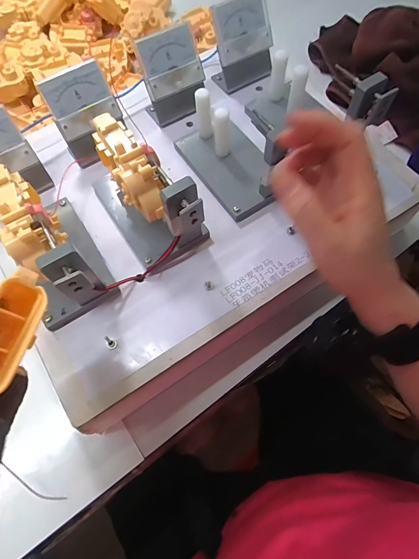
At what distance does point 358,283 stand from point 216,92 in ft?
0.997

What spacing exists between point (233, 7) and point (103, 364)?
381mm

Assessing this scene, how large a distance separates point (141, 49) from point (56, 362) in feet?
1.018

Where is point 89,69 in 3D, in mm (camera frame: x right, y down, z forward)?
(-115, -201, 325)

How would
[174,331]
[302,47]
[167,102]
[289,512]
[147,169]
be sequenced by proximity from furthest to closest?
[302,47]
[167,102]
[289,512]
[174,331]
[147,169]

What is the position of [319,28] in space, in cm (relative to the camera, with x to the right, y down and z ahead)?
(17.7, -40.3, 54.3)

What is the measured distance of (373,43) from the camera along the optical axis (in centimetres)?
46.5

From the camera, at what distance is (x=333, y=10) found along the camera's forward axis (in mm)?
553

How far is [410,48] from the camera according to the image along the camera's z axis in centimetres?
44.8

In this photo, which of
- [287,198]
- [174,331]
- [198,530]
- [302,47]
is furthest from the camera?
[302,47]

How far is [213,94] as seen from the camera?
41.9 cm

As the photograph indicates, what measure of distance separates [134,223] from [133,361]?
133 millimetres

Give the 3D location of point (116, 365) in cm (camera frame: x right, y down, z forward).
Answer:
(-7.8, 7.2, 28.4)

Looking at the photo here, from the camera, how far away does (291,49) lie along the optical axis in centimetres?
57.5

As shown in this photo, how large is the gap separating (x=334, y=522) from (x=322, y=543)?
0.068ft

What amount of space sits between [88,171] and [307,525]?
16.07 inches

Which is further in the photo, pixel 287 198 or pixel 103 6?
pixel 103 6

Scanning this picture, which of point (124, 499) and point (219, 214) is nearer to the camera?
point (219, 214)

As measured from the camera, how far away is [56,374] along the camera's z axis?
279 mm

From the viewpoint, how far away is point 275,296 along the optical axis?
0.305 meters

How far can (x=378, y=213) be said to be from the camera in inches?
9.01

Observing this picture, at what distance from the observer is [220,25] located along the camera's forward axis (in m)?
0.358

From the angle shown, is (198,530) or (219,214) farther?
(198,530)
